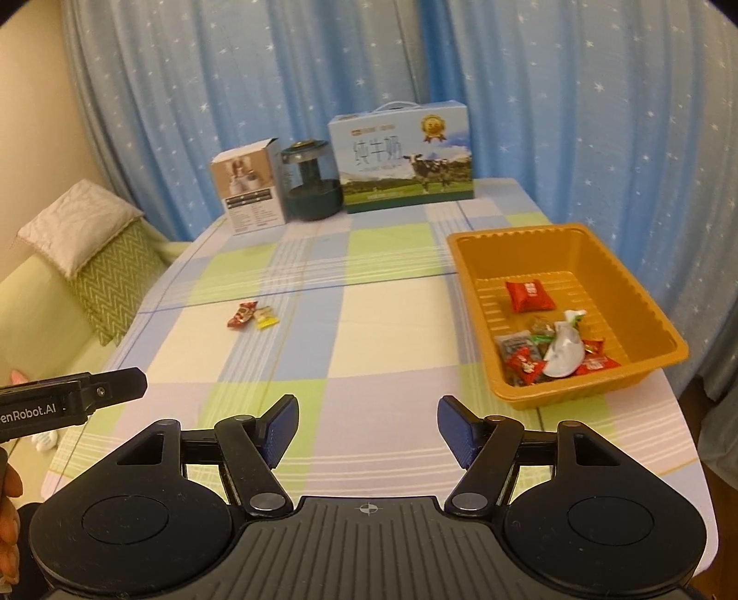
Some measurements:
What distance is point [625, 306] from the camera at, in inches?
12.6 in
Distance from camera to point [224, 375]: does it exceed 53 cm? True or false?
false
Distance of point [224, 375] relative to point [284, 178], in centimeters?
44.3 cm
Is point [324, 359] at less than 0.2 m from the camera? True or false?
false
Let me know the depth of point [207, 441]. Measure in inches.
3.1 in
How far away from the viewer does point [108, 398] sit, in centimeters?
14.1 cm
